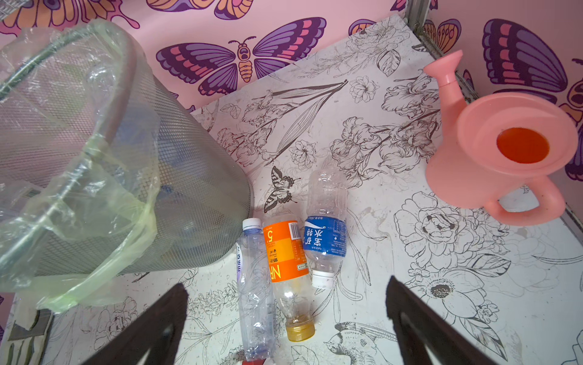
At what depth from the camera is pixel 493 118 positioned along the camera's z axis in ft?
0.724

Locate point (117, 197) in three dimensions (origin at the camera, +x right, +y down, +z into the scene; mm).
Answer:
(-129, 13, 157)

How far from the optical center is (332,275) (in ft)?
0.948

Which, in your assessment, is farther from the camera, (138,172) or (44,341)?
(44,341)

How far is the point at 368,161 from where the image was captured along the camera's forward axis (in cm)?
37.1

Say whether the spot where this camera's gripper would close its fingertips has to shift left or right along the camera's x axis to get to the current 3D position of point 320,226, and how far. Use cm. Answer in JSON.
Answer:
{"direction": "right", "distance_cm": 4.8}

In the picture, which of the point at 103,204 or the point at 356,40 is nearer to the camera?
the point at 103,204

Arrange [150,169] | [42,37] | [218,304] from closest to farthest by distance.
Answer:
1. [150,169]
2. [42,37]
3. [218,304]

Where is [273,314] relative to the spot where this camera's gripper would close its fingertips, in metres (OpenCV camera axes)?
(-0.020, 0.144, 0.222)

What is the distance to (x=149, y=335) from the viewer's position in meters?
0.071

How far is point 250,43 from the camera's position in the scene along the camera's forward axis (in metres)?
0.466

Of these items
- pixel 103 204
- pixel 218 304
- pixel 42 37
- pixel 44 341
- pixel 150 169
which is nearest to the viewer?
pixel 103 204

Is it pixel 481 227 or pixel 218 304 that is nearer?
pixel 481 227

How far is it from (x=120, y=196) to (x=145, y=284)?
366mm

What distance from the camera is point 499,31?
1.045ft

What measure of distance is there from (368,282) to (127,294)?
0.478 m

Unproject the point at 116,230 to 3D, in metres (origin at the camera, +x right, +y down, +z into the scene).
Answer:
(-0.139, 0.039, 0.168)

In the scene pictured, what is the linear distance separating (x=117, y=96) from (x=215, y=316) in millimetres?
348

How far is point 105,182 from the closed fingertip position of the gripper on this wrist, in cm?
14.8

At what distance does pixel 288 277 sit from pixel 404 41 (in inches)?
19.40

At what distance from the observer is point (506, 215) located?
10.13 inches

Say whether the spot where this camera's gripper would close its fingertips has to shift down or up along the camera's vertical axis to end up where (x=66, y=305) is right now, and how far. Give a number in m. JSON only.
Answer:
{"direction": "down", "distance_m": 0.048}

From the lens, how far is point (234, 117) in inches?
20.19

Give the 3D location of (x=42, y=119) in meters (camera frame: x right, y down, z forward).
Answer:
(-0.328, -0.075, 0.276)

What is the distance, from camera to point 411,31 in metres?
0.440

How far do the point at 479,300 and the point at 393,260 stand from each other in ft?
0.336

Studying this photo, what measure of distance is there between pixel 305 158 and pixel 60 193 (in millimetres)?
339
